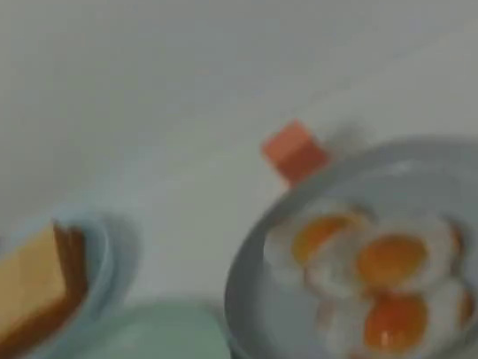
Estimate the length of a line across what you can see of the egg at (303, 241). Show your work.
True span ~ 6.5 cm
Edges: (270, 271), (345, 204)
Span in pixels = sqrt((345 - 270)**2 + (271 - 204)**2) = 101 px
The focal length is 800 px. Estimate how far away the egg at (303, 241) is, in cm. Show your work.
Depth = focal length * true span / span in pixels = 800 * 6.5 / 101 = 51.5 cm
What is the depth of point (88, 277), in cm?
63.2
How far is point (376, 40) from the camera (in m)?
0.603
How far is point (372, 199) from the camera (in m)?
0.513
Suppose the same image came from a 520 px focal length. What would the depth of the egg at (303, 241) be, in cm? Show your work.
Depth = focal length * true span / span in pixels = 520 * 6.5 / 101 = 33.5 cm
